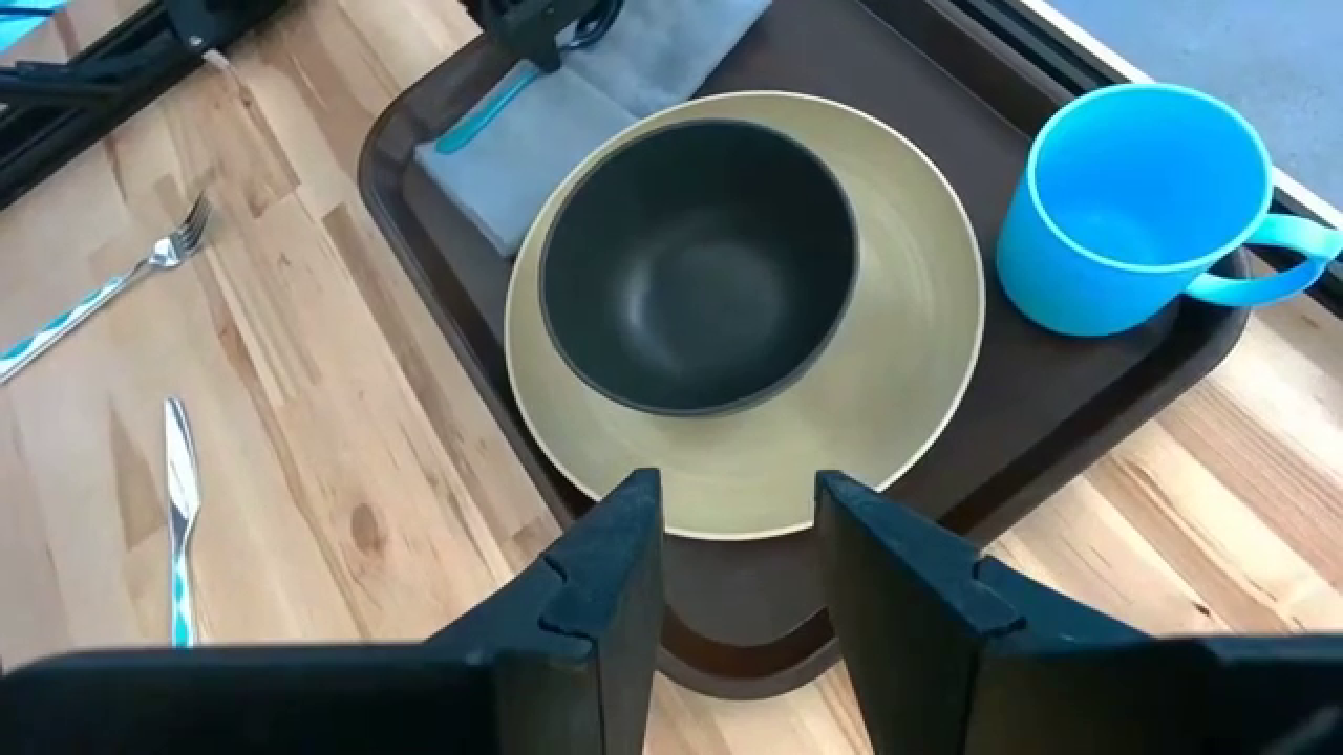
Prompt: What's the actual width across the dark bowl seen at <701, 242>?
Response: around 14.8 cm

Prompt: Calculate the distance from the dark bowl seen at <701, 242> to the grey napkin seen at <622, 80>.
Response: around 15.2 cm

